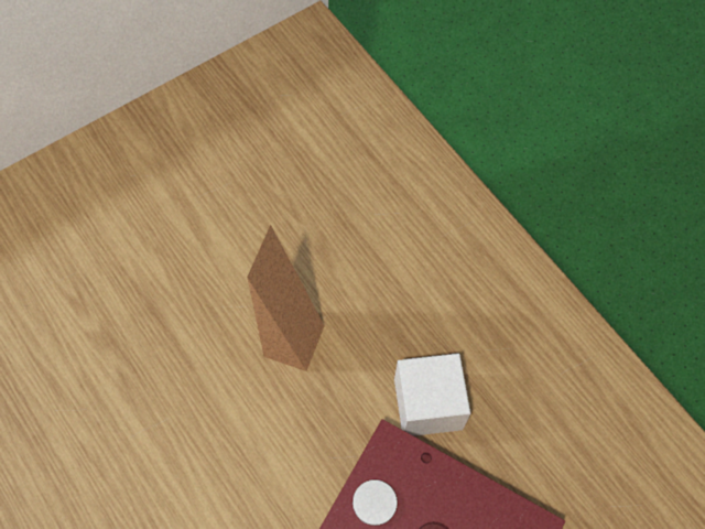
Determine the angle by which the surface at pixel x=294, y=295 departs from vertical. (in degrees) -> approximately 13 degrees
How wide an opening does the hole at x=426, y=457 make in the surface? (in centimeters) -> approximately 1.1 cm
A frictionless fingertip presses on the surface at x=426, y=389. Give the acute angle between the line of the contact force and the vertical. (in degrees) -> approximately 0 degrees
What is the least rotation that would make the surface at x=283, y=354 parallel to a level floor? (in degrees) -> approximately 90 degrees
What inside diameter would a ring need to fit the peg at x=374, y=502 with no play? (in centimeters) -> approximately 4.0 cm
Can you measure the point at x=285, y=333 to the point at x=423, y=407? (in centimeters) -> approximately 14.8 cm
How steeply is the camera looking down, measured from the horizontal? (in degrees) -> approximately 64 degrees
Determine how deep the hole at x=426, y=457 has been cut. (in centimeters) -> approximately 1.0 cm
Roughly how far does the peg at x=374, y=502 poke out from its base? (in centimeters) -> approximately 0.6 cm
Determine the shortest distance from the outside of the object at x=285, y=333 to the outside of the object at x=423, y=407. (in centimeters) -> approximately 8.8 cm
